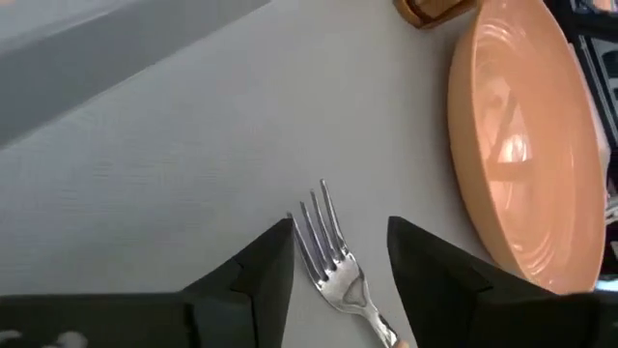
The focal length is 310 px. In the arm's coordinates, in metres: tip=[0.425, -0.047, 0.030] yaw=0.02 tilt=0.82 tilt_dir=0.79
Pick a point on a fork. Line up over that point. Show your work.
Fork: pixel (335, 272)
Where the gripper would land: (288, 232)
Offset right in the picture: about 0.026 m
Offset up in the picture: about -0.018 m
Picture right, in the arm's axes = (cos(yaw), sin(yaw)) = (cos(0.02), sin(0.02)) = (1.000, 0.020)
Picture up, in the arm's axes = (-sin(yaw), cos(yaw)) = (-0.020, 1.000)
Move = offset right * picture right + offset up * picture up = 0.026 * (1.000, 0.020) + (-0.018) * (-0.020, 1.000) = (0.026, -0.017) m
Goal = tip + move = (0.425, -0.047) + (0.026, -0.017) = (0.451, -0.064) m
Distance to move = sqrt(0.026^2 + (-0.017)^2) = 0.031 m
Lined up before moving (within 0.02 m)? 0.031 >= 0.02, so no
